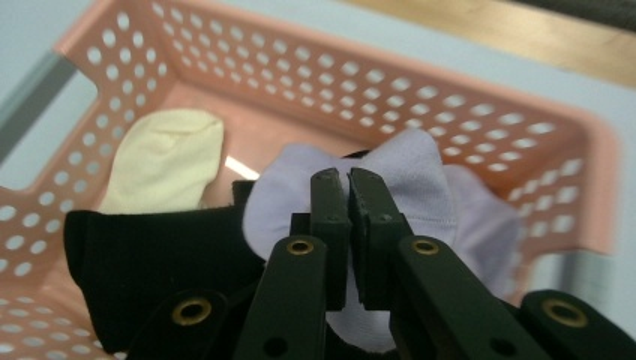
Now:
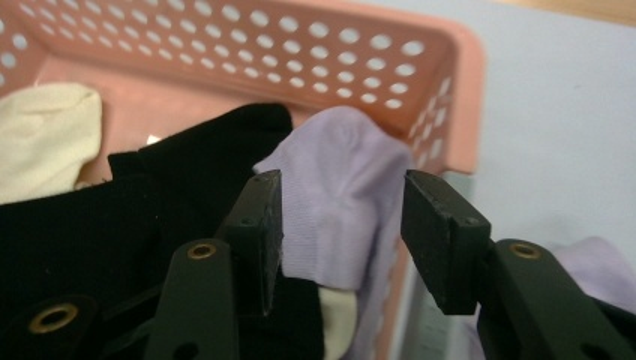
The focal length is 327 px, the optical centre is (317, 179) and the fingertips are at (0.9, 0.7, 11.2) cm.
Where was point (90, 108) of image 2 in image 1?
[215, 135]
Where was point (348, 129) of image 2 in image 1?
[464, 188]
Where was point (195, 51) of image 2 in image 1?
[300, 91]
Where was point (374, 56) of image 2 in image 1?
[498, 127]
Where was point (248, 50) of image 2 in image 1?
[356, 99]
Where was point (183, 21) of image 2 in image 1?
[302, 67]
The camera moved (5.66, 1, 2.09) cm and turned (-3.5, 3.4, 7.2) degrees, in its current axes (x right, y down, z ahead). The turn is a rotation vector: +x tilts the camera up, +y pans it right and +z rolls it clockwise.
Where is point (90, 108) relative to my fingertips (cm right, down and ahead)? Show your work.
Match in image 1: (215, 135)
Lens distortion: small
Corrected for the turn = (215, 135) rotated by (3.5, -3.4, -7.2) degrees = (186, 128)
Shift in x = 186 - 90 = 96 px
Pixels from centre = 186 - 317 = -131 px
Depth = (focal length * move right - pixels from centre * move ahead) / shift = (327 * 5.66 - (-131) * 2.09) / 96 = (1850.82 - (-273.79)) / 96 = 2124.61 / 96 = 22.1 cm
Right of the camera: about -15.5 cm
Down from the camera: about -4.8 cm
From the fingertips = (right, down, depth) - fingertips = (-15.5, -4.8, 22.1) - (0.9, 0.7, 11.2) = (-16.4, -5.5, 10.9) cm
Between the fingers? no
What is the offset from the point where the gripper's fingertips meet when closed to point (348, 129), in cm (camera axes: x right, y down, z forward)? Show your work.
Match in image 1: (464, 188)
Lens distortion: small
Corrected for the turn = (464, 188) rotated by (3.5, -3.4, -7.2) degrees = (440, 151)
Shift in x = 440 - 348 = 92 px
Pixels from centre = 440 - 317 = 123 px
Depth = (focal length * move right - pixels from centre * move ahead) / shift = (327 * 5.66 - 123 * 2.09) / 92 = (1850.82 - 257.07) / 92 = 1593.75 / 92 = 17.3 cm
Right of the camera = (x - centre x) * depth / focal length = (348 - 317) * 17.3 / 327 = 1.6 cm
Down from the camera = (y - centre y) * depth / focal length = (129 - 179) * 17.3 / 327 = -2.6 cm
From the fingertips = (right, down, depth) - fingertips = (1.6, -2.6, 17.3) - (0.9, 0.7, 11.2) = (0.7, -3.3, 6.1) cm
Between the fingers? no
